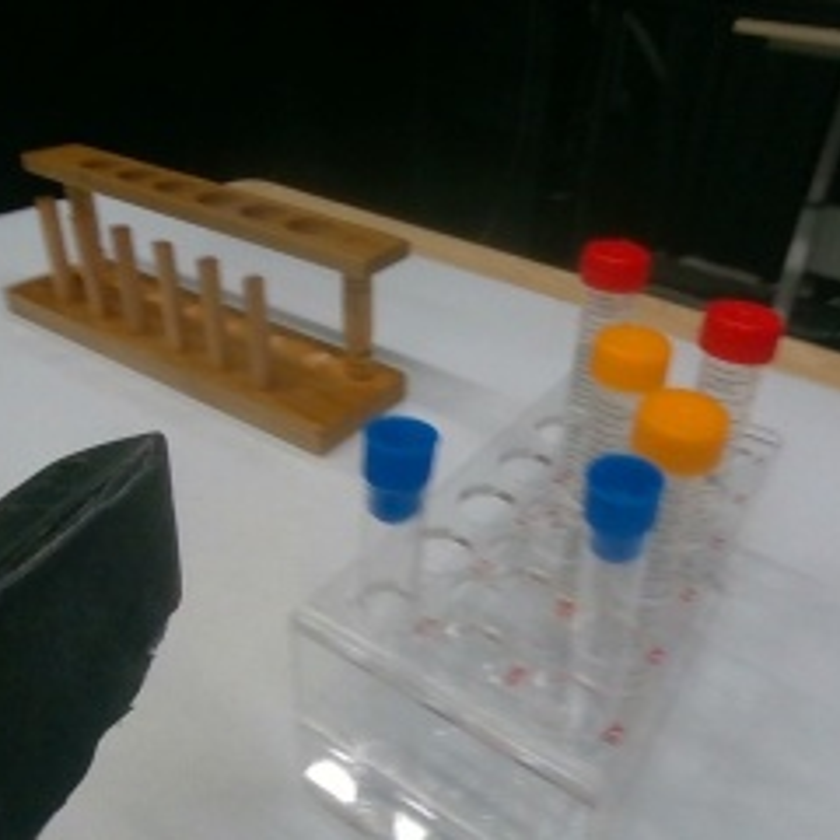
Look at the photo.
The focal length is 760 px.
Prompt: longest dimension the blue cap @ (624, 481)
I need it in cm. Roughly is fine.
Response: Approximately 2 centimetres.

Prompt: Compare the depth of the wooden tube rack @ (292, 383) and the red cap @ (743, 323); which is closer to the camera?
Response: The red cap.

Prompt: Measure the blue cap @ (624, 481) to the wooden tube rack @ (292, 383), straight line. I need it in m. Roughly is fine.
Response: About 0.25 metres.

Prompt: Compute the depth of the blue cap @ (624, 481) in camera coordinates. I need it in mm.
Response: Somewhere near 154 millimetres.

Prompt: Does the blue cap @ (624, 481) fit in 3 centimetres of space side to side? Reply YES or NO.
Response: YES.

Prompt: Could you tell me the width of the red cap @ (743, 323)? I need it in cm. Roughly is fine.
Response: It's about 2 centimetres across.

